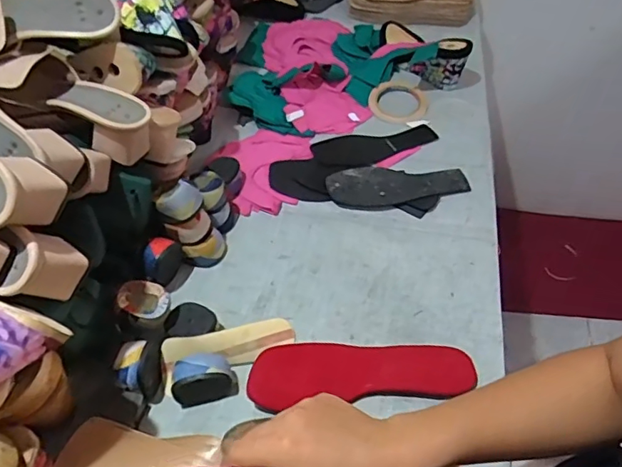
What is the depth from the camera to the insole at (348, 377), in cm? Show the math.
Edge pixels: (246, 381), (474, 362)
True size across the line of sight: about 25.6 cm
Size in pixels = sqrt((474 - 246)^2 + (381 - 362)^2) = 229 px
Focal length: about 520 px
Distance from the camera = focal length * true size / size in pixels = 520 * 25.6 / 229 = 58.1 cm
